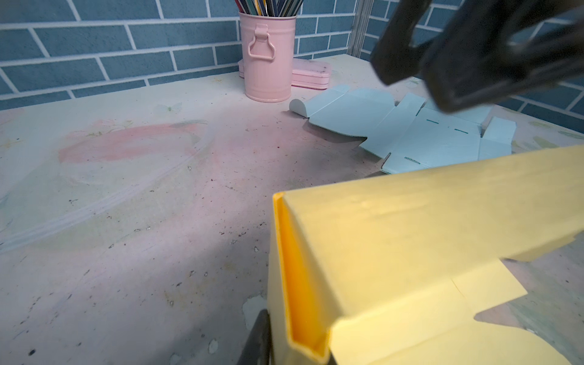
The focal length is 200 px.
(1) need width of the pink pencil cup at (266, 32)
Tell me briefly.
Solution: The physical width of the pink pencil cup at (266, 32) comes out to 8.5 centimetres.
